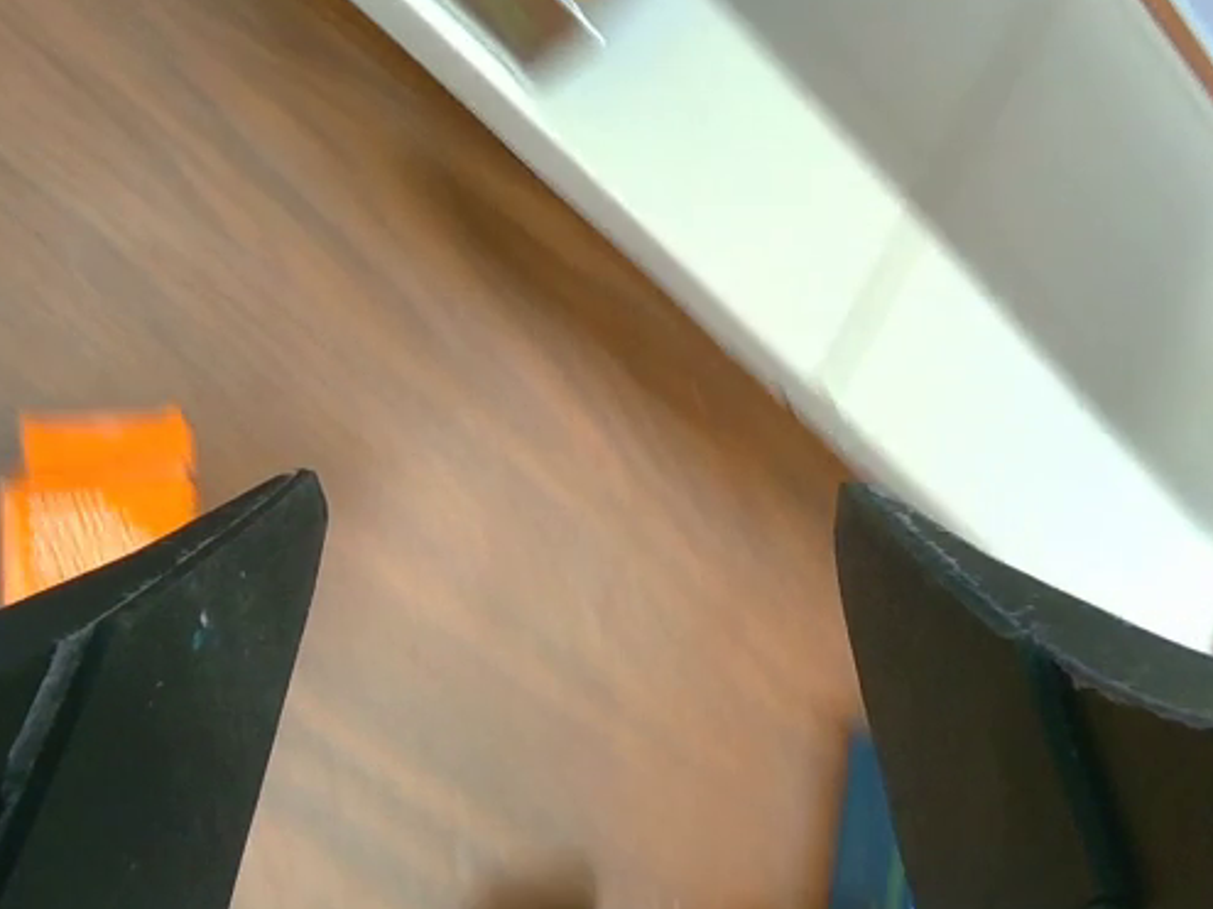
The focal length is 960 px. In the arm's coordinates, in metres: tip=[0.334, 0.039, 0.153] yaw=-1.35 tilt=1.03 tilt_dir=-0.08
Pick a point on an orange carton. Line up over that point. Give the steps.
Orange carton: pixel (104, 488)
Spot straight below the gripper: (373, 481)
Error right in the image ≈ -0.068 m
Error up in the image ≈ 0.000 m
Image right, in the arm's axes = (cos(yaw), sin(yaw)) = (cos(-1.35), sin(-1.35)) = (0.219, -0.976)
Image up, in the arm's axes = (-sin(yaw), cos(yaw)) = (0.976, 0.219)
Move = error right × image right + error up × image up = -0.068 × (0.219, -0.976) + 0.000 × (0.976, 0.219) = (-0.015, 0.066) m
Target = tip + move = (0.334, 0.039) + (-0.015, 0.066) = (0.319, 0.105) m
Length of the move = √((-0.015)² + 0.066²) = 0.068 m
Already lined up (within 0.02 m)? 0.068 ≥ 0.02, so no
